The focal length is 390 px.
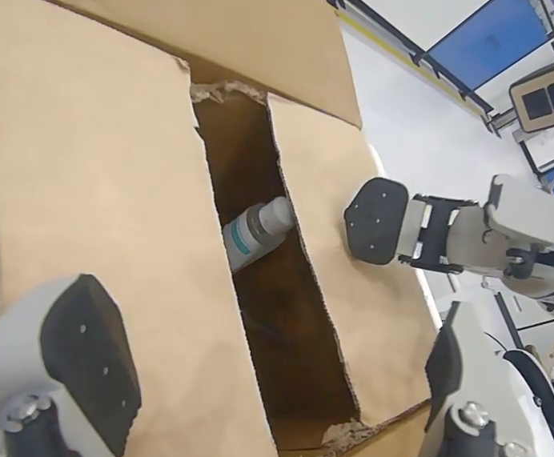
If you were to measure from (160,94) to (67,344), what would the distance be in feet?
0.496

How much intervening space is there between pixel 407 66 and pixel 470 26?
0.586 m

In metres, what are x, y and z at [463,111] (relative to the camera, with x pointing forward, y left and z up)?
(4.192, -1.910, 1.189)

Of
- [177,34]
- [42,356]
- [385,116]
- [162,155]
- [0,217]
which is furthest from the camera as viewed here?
[385,116]

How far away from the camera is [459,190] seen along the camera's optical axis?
10.677 ft

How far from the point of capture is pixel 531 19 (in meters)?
3.508

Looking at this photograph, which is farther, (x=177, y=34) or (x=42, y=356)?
(x=177, y=34)

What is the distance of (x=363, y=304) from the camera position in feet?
0.848

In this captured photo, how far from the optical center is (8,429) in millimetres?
69

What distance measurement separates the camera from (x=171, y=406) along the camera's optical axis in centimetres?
14.1

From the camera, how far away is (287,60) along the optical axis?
0.309 metres

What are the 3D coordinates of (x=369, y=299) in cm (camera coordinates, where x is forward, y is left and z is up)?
(26.5, -6.5, -5.0)

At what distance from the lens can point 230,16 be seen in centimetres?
27.2

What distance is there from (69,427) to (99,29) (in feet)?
0.611

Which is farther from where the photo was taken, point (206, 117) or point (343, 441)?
point (206, 117)

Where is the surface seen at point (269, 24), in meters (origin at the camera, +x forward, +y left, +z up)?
(0.303, 0.006, 0.149)

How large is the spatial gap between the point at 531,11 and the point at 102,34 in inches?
167.90

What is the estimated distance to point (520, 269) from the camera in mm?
213

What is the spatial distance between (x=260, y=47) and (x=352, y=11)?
123.34 inches

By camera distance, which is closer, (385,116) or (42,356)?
(42,356)

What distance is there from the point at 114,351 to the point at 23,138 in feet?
0.300

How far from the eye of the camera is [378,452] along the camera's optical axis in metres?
0.194

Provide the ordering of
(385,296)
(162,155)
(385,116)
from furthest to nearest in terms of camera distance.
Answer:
(385,116)
(385,296)
(162,155)
